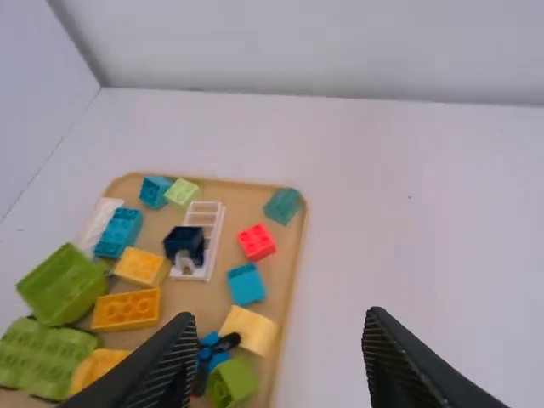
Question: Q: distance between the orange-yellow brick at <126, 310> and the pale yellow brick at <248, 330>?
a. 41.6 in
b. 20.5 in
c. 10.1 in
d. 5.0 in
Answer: d.

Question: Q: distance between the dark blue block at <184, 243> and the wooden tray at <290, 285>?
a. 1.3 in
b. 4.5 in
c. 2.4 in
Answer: b.

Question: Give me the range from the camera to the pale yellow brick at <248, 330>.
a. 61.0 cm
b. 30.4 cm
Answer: b.

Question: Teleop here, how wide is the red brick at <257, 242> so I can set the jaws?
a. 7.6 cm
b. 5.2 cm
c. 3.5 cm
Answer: c.

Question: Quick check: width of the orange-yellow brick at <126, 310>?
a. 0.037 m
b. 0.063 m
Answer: a.

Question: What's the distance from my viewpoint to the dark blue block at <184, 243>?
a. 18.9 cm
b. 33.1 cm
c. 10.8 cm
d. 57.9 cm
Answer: b.

